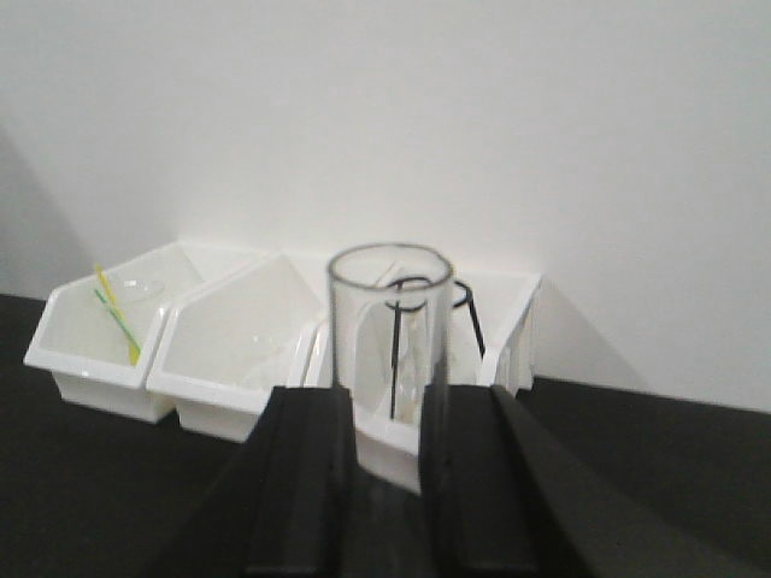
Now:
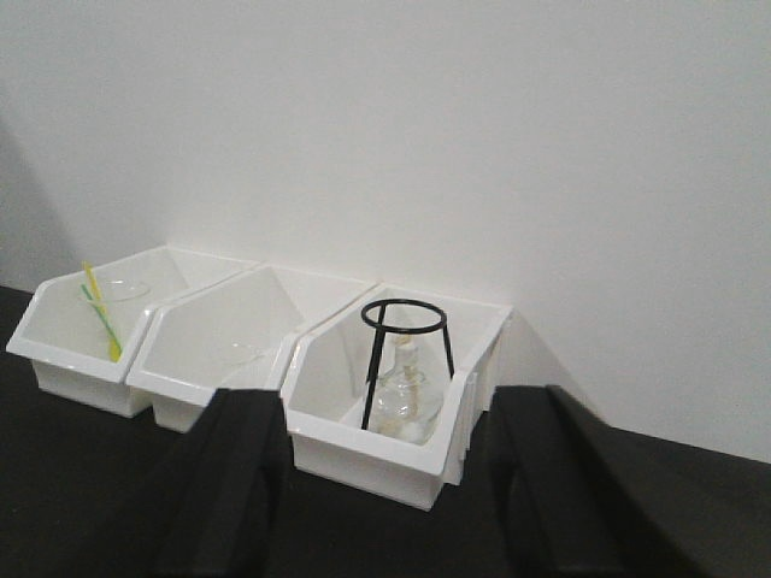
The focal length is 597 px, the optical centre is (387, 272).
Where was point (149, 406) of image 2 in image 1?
[173, 410]
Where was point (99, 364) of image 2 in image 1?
[118, 369]
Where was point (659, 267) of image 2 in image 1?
[698, 220]
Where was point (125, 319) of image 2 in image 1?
[141, 321]
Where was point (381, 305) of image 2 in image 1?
[398, 285]
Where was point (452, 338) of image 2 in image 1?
[479, 314]
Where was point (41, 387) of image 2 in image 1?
[64, 398]
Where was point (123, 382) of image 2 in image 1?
[143, 386]
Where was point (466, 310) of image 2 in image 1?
[493, 282]
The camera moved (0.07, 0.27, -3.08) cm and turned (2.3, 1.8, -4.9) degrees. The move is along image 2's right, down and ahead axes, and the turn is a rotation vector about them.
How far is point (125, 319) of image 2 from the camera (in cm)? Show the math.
In image 1: (141, 321)
Lens distortion: small
Corrected for the turn = (141, 321) rotated by (-2.3, -1.8, 4.9) degrees = (113, 324)
Shift in x = 113 - 125 = -12 px
Pixels from centre = 113 - 387 = -274 px
Depth = (focal length · move right - pixels from centre · move ahead) / shift = (597 · 0.07 - (-274) · (-3.08)) / (-12) = (41.79 - 843.92) / (-12) = -802.13 / (-12) = 66.8 cm
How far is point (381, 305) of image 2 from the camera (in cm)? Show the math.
In image 1: (398, 285)
Lens distortion: small
Corrected for the turn = (398, 285) rotated by (-2.3, -1.8, 4.9) degrees = (377, 309)
Shift in x = 377 - 381 = -4 px, too small to triangulate
Depth ≈ 58.9 cm
